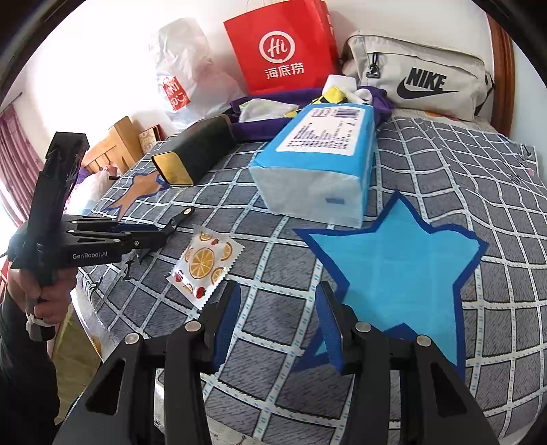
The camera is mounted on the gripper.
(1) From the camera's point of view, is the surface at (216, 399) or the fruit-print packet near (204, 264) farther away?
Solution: The fruit-print packet near (204, 264).
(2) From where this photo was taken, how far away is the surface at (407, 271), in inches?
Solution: 4.9 inches.
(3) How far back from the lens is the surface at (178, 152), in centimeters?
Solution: 24.3 centimeters.
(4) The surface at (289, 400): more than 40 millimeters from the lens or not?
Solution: Yes.
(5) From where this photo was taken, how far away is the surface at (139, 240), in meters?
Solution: 0.180 meters.
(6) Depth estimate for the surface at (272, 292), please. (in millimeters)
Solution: 145 millimeters.
